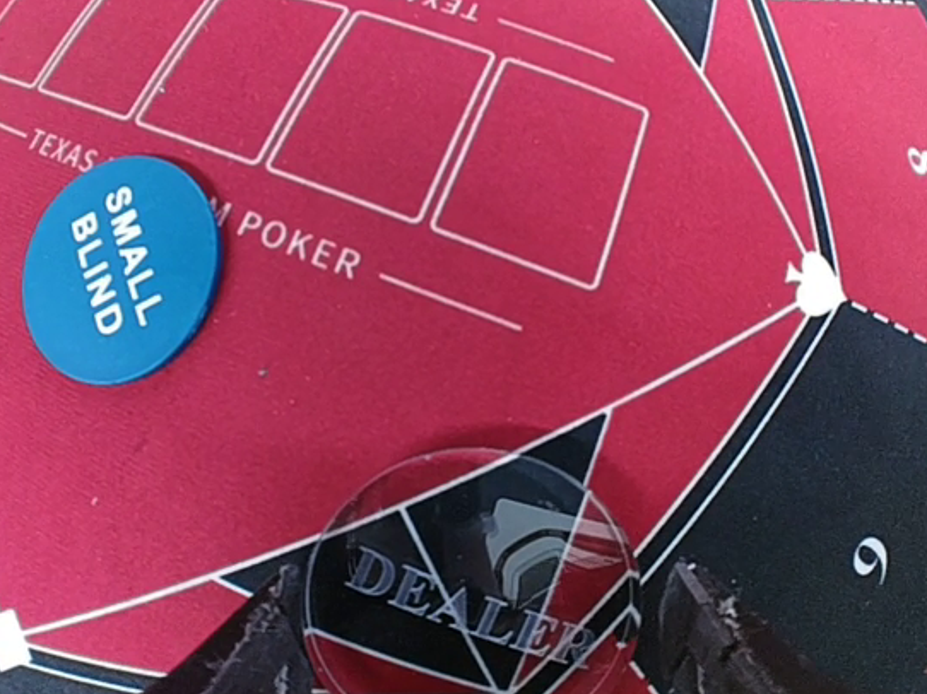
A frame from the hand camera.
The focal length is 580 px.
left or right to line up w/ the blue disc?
Left
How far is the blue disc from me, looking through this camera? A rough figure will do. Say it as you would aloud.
Ten centimetres
